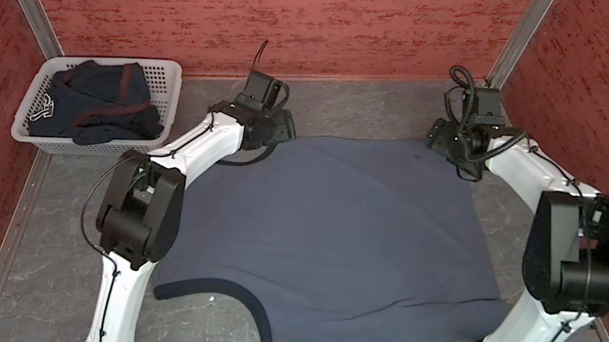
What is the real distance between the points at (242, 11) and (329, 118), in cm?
34.8
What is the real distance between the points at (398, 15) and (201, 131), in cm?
67.5
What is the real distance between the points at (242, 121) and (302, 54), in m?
0.538
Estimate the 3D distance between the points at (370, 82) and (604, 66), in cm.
52.0
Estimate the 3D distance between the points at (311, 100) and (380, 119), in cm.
18.5
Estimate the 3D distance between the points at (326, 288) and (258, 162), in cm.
32.2
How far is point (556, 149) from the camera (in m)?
1.029
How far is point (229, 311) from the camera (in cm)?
84.8
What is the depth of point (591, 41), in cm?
93.3
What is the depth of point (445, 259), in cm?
93.1
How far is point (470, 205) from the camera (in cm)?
100.8
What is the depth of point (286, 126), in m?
0.920
